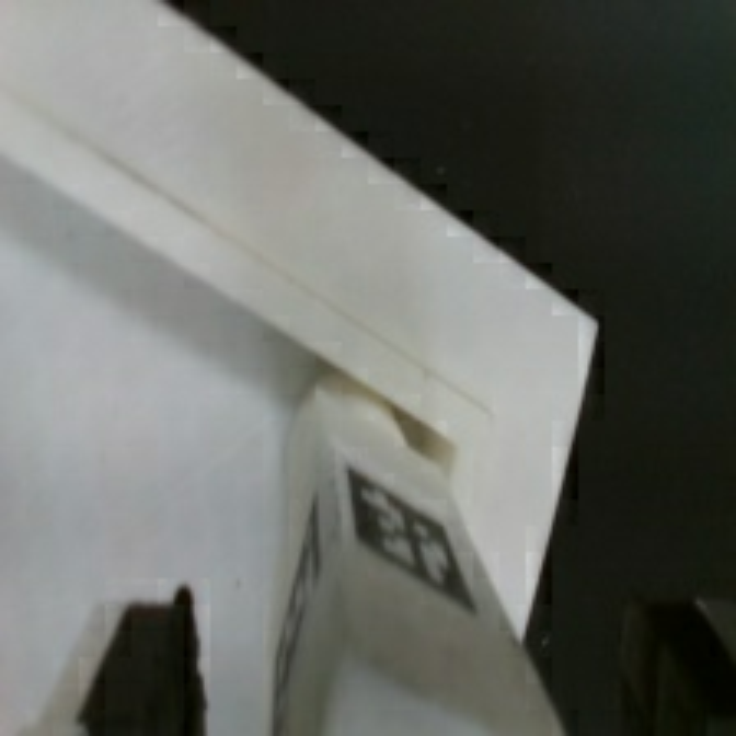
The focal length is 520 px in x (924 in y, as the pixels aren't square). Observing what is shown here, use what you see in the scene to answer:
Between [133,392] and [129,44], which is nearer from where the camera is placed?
[129,44]

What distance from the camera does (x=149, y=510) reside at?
0.140 metres

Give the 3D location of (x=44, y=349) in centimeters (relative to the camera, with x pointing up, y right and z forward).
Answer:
(0.2, -8.3, 13.1)

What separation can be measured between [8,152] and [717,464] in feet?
0.649

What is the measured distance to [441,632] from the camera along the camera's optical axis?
0.221 feet

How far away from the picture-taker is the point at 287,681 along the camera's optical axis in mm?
78

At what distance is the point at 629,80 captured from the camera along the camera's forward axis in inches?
5.84

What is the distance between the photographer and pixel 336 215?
0.367 feet

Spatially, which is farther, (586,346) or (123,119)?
(586,346)

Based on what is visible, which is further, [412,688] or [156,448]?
[156,448]

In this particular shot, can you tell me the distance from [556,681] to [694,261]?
84mm

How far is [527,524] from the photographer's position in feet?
0.415

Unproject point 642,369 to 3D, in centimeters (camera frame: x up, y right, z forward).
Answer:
(-0.1, 8.2, 15.9)

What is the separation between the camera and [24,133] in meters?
0.102

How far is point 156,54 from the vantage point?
4.09 inches

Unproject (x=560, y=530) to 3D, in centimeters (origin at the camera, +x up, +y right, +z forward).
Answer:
(-2.9, 5.8, 16.1)

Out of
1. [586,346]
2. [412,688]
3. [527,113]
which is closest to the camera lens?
[412,688]

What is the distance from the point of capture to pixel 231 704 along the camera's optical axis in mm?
149

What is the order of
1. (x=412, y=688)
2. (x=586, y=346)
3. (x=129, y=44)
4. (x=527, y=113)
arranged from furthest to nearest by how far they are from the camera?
(x=527, y=113) > (x=586, y=346) > (x=129, y=44) > (x=412, y=688)

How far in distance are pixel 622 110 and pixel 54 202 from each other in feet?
0.499

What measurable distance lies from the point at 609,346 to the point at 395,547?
0.340 feet

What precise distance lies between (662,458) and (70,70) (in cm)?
16.9

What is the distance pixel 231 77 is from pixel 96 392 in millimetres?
63
